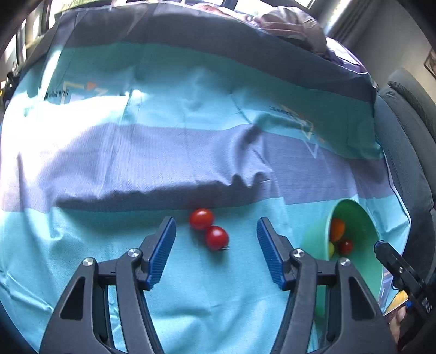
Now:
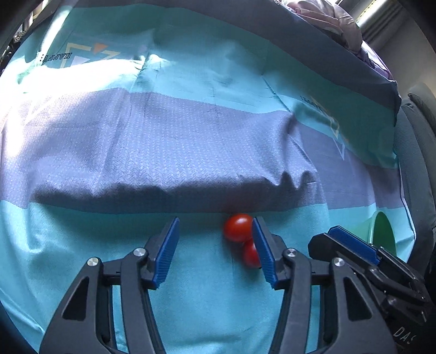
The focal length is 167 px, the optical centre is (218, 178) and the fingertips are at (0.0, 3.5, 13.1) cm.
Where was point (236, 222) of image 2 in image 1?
[197, 214]
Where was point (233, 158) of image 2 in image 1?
[195, 169]
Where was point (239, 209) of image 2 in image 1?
[201, 206]
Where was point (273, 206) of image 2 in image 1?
[231, 202]
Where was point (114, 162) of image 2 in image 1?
[111, 177]
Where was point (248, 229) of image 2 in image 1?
[208, 219]
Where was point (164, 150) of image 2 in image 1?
[145, 167]
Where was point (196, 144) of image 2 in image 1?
[168, 161]
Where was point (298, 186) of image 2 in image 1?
[250, 184]
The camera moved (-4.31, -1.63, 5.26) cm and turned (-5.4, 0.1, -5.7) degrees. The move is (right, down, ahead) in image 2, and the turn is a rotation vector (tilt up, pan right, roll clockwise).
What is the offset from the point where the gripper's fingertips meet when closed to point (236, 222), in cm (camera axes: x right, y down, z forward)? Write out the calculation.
Same point in image 1: (197, 214)
Lens distortion: small
Without the rotation = (197, 214) rotated by (5.4, -0.1, 5.7) degrees = (194, 196)
Parallax in x = 194 - 236 = -42 px
Pixels from centre = 194 - 218 = -24 px
Depth = (focal length * move right - pixels from centre * move ahead) / parallax = (167 * (-4.31) - (-24) * 5.26) / (-42) = (-719.77 - (-126.24)) / (-42) = -593.53 / (-42) = 14.1 cm
Right of the camera = (x - centre x) * depth / focal length = (236 - 218) * 14.1 / 167 = 1.5 cm
Down from the camera = (y - centre y) * depth / focal length = (222 - 178) * 14.1 / 167 = 3.7 cm
From the fingertips = (right, down, depth) - fingertips = (1.5, 3.7, 14.1) - (0.0, 3.5, 13.1) = (1.5, 0.2, 1.0) cm
Is that point where the fingertips would close? maybe
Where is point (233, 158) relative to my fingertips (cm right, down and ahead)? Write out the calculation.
Same point in image 1: (195, 169)
Lens distortion: small
Without the rotation = (195, 169) rotated by (5.4, -0.1, 5.7) degrees = (196, 151)
Parallax in x = 196 - 233 = -37 px
Pixels from centre = 196 - 218 = -22 px
Depth = (focal length * move right - pixels from centre * move ahead) / parallax = (167 * (-4.31) - (-22) * 5.26) / (-37) = (-719.77 - (-115.72)) / (-37) = -604.05 / (-37) = 16.3 cm
Right of the camera = (x - centre x) * depth / focal length = (233 - 218) * 16.3 / 167 = 1.5 cm
Down from the camera = (y - centre y) * depth / focal length = (158 - 178) * 16.3 / 167 = -2.0 cm
From the fingertips = (right, down, depth) - fingertips = (1.5, -2.0, 16.3) - (0.0, 3.5, 13.1) = (1.5, -5.5, 3.2) cm
Is that point where the fingertips would close? no
